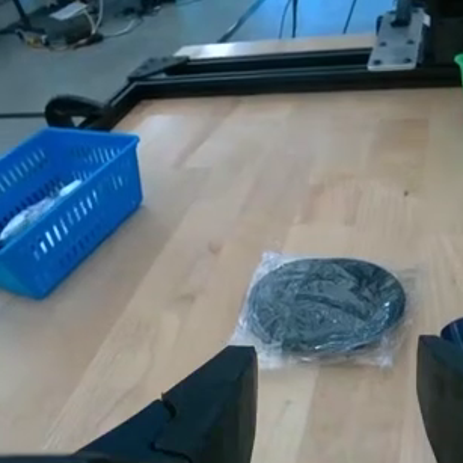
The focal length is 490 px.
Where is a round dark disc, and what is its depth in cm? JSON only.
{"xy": [325, 302], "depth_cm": 29.7}
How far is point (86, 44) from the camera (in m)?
3.73
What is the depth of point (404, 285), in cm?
30.9
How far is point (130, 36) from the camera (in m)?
3.70
